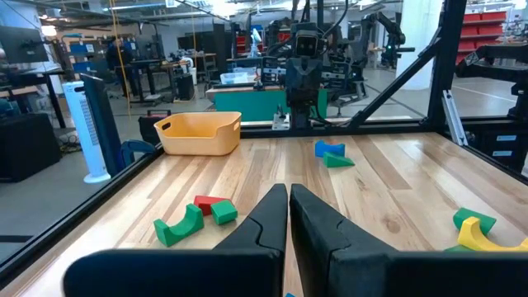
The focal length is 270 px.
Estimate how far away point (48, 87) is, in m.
3.444
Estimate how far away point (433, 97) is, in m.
0.694
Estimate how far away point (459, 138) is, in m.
0.631
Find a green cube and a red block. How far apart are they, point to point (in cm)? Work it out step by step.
Green cube: at (224, 211), depth ≈ 39.0 cm
Red block: at (204, 201), depth ≈ 42.3 cm
Difference in the image plane ≈ 3.9 cm
Depth difference = 42.3 − 39.0 = 3.3 cm
Straight-line distance = √(difference in the image plane² + depth difference²) = √(3.9² + 3.3²) = 5.1 cm
